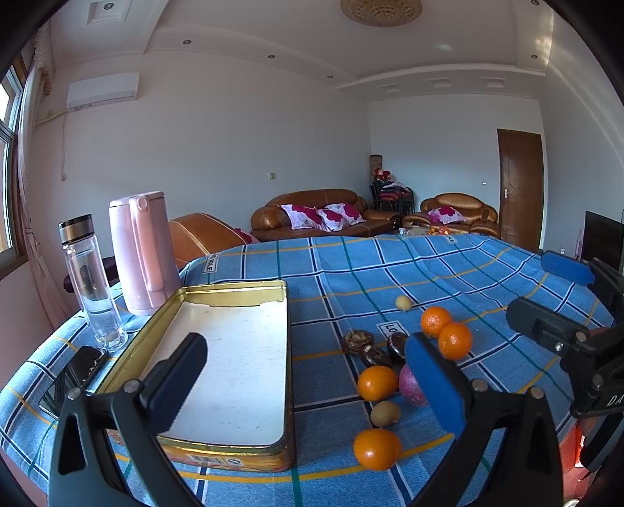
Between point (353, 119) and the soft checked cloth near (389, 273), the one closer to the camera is the soft checked cloth near (389, 273).
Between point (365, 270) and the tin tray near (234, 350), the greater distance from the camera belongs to point (365, 270).
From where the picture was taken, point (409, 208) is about 3.952 metres away.
